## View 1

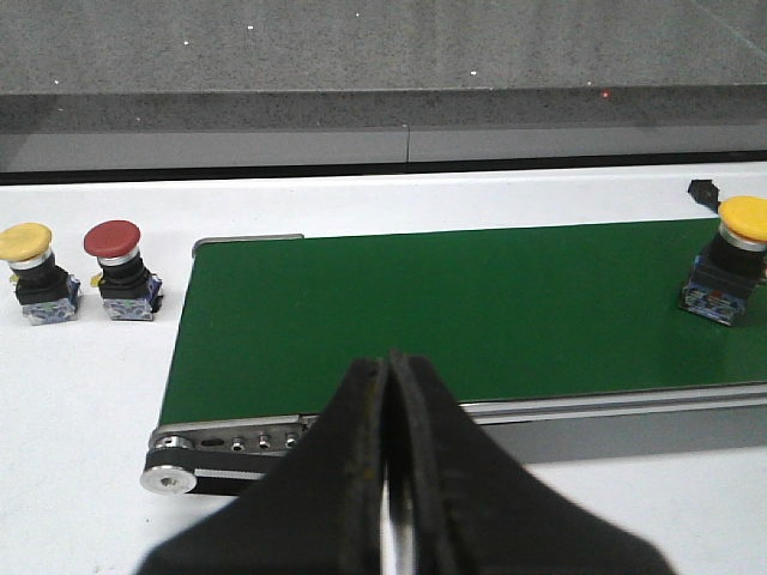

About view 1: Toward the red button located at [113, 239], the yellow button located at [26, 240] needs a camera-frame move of 0.059 m to the right, 0.001 m up and 0.004 m forward.
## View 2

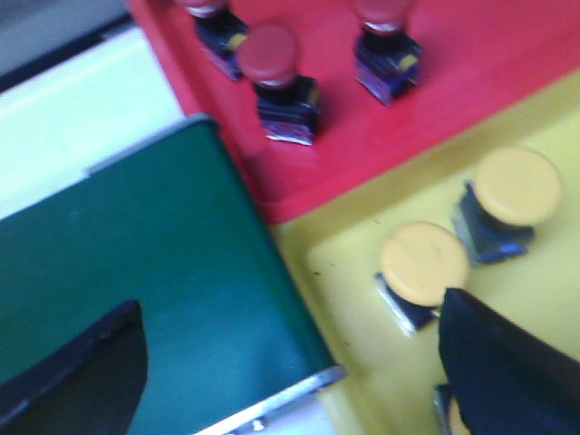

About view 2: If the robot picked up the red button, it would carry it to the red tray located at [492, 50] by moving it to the right in the frame.
